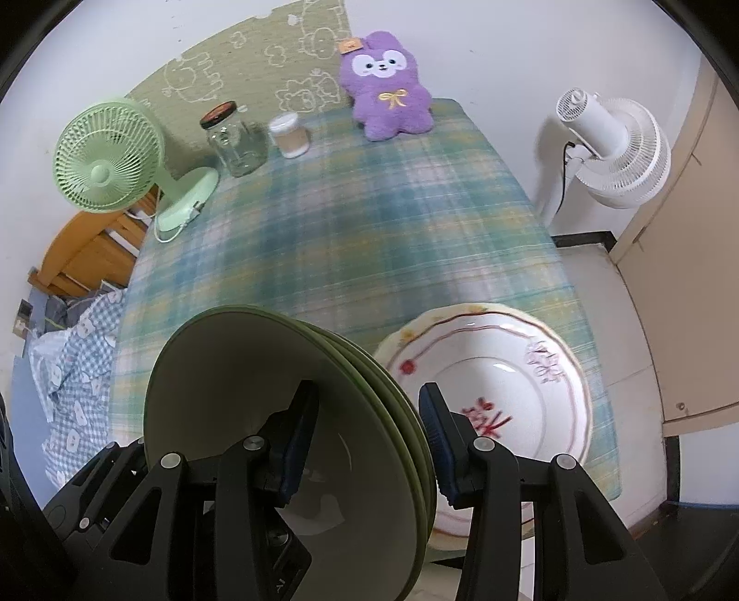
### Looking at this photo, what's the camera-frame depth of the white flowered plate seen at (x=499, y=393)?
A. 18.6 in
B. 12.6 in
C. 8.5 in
C

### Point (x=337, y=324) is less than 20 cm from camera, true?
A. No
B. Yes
A

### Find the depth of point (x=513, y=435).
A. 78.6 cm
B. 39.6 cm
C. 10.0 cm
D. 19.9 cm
D

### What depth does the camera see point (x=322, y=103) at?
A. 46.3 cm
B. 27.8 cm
A

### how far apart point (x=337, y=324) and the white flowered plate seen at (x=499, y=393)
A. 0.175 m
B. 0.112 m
A

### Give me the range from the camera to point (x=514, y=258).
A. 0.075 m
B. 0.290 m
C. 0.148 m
B

